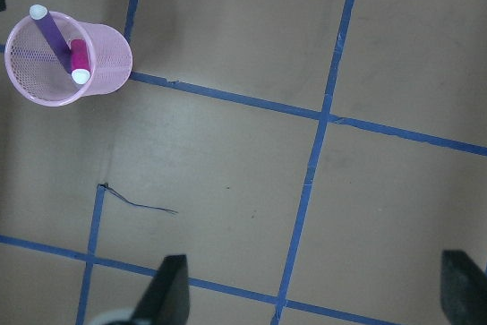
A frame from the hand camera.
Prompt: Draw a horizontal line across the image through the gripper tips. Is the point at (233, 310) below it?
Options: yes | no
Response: yes

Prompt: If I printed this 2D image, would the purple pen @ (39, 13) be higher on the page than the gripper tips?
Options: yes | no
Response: yes

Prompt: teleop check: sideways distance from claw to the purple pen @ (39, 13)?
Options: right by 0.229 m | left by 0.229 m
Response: left by 0.229 m

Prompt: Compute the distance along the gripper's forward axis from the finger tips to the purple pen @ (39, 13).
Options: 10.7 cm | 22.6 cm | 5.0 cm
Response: 22.6 cm

